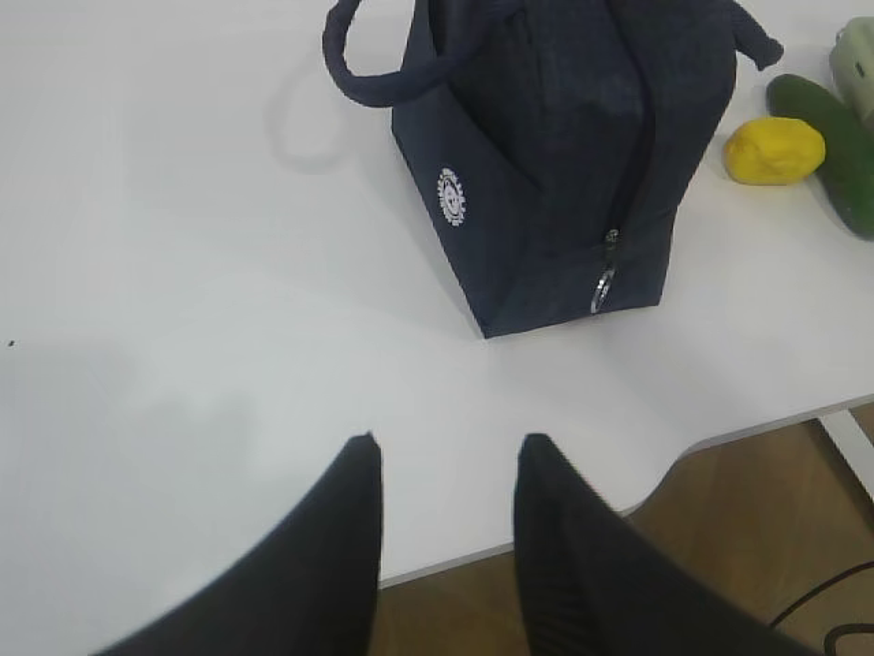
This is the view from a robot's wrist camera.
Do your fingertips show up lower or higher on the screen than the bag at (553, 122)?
lower
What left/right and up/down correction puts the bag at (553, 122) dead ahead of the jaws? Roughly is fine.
5 centimetres to the right / 4 centimetres up
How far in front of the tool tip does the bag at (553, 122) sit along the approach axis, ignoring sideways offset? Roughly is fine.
23 centimetres
